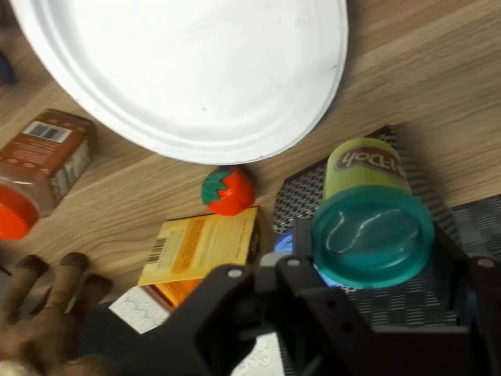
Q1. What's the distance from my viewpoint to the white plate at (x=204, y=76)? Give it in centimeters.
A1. Approximately 28.9 centimeters

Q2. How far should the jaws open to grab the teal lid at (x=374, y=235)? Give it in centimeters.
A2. Approximately 4.8 centimeters

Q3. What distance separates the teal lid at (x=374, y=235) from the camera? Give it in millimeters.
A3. Approximately 146 millimeters

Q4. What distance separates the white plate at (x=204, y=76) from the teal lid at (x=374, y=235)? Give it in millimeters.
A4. Approximately 203 millimeters

